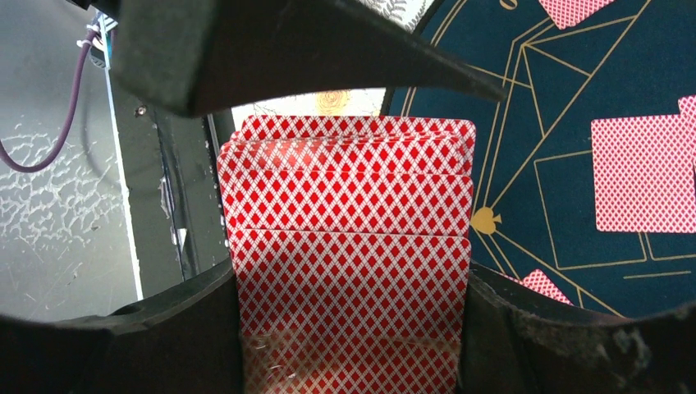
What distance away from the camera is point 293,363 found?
10.1cm

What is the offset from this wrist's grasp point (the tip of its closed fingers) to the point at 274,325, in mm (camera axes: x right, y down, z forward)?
(-21, 17, -50)

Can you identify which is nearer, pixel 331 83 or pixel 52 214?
pixel 331 83

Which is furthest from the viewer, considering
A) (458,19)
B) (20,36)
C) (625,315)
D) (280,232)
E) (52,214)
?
(20,36)

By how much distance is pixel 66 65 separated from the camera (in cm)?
48.3

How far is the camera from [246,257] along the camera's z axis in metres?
0.096

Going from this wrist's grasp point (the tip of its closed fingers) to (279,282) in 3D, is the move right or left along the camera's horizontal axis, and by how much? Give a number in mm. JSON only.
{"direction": "left", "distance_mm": 19}

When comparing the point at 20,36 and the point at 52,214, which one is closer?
the point at 52,214

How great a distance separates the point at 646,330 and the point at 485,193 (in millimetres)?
271

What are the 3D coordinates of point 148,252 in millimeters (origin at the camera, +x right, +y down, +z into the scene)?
(-230, 58, 399)

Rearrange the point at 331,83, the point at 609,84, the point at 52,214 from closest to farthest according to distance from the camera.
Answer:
the point at 331,83 → the point at 609,84 → the point at 52,214

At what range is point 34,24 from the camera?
0.514 metres

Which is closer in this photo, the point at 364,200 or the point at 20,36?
the point at 364,200

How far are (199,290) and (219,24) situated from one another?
0.218 ft

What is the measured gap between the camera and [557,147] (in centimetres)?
28.6

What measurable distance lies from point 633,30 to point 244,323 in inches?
14.01

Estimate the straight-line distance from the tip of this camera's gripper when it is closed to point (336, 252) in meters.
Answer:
0.055

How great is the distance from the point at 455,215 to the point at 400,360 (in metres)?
0.044

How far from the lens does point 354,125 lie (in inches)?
3.69

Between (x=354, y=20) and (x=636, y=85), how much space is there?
1.017 feet

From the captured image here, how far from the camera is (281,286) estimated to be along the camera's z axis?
0.097 metres

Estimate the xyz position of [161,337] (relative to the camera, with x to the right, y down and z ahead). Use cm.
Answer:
(-3.3, 2.4, 6.1)

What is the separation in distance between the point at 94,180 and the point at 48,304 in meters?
0.163

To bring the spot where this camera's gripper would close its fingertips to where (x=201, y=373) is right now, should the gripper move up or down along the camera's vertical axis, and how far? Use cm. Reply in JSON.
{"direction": "down", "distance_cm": 1.9}

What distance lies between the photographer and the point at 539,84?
297 mm

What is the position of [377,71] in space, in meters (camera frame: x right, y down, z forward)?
(0.006, -0.030, 0.082)

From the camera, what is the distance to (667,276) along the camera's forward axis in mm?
254
